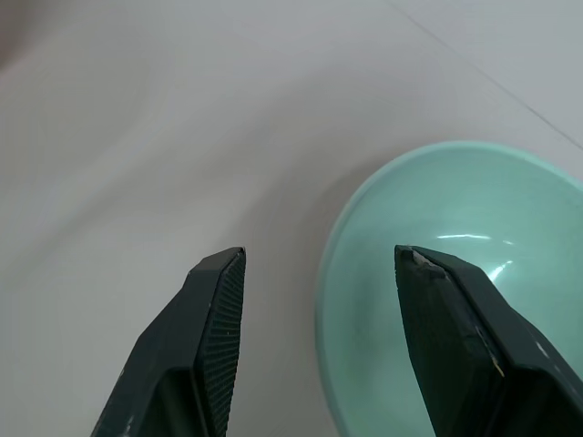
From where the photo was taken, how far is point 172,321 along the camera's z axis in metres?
0.065

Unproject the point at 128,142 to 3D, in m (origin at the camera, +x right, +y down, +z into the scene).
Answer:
(-0.081, -0.039, 0.184)

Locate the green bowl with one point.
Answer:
(519,241)

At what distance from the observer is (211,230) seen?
0.580ft

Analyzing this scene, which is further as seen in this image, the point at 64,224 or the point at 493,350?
the point at 64,224

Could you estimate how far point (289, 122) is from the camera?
0.205 meters

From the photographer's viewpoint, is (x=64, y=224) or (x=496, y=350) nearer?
(x=496, y=350)

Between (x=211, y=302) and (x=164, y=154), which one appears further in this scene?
(x=164, y=154)

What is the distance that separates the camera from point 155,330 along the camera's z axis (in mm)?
64

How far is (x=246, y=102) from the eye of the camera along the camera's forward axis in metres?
0.205

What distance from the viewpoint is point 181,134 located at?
19.1 cm

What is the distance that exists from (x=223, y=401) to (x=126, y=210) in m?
0.127

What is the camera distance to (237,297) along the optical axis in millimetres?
88

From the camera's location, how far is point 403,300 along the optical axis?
9.8 centimetres

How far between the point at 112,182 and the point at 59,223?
30 millimetres

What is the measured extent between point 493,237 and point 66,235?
0.195 meters

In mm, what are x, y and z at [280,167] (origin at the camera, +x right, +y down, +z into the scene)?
(-4, -27, 195)
